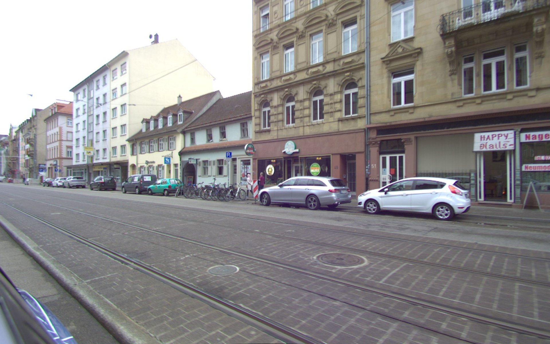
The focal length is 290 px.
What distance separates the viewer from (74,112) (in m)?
56.1

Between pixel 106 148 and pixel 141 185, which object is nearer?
pixel 141 185

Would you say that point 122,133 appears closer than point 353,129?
No

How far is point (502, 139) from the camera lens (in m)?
12.4

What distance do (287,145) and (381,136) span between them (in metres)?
6.47

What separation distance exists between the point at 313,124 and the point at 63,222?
14320 mm

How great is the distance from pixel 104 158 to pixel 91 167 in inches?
191

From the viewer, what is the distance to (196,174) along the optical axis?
1098 inches

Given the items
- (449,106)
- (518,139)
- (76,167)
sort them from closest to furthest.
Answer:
(518,139) < (449,106) < (76,167)

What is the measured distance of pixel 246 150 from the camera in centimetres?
2141

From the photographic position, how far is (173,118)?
33608 mm

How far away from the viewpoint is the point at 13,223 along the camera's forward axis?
338 inches

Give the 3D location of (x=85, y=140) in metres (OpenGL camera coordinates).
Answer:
(-33.07, 5.38, -51.10)

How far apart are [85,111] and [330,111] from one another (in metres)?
50.8

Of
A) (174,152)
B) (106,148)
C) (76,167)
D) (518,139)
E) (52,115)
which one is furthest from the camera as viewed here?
(52,115)

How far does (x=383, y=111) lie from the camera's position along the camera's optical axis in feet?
51.9

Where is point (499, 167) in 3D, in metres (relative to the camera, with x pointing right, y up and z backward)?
(13.46, 0.19, -16.84)

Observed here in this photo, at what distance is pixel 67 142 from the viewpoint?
64411 mm

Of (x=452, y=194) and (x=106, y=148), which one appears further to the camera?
(x=106, y=148)

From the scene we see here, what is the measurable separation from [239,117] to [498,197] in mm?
18364

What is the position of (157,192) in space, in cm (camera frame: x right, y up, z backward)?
(-929, -169, -2354)

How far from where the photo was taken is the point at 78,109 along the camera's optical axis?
5449cm

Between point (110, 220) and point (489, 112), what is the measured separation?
51.2ft
